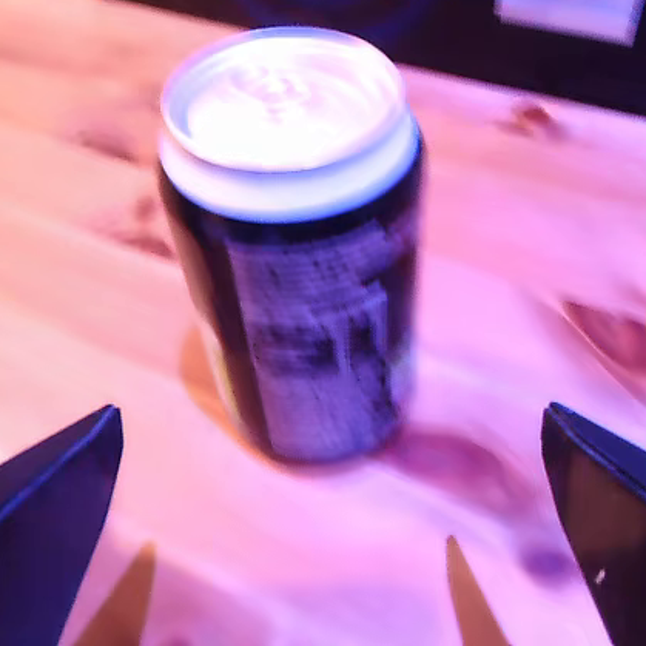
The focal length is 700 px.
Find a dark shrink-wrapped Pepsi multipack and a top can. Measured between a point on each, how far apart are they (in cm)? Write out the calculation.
Dark shrink-wrapped Pepsi multipack: pixel (594, 5), depth ≈ 30.8 cm
Top can: pixel (282, 99), depth ≈ 15.5 cm
Offset in the image plane ≈ 15.1 cm
Depth offset = 30.8 - 15.5 = 15.3 cm
Distance = √(offset in the image plane² + depth offset²) = √(15.1² + 15.3²) = 21.5 cm
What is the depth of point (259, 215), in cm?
14.4
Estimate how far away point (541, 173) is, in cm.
31.0
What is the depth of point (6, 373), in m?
0.251
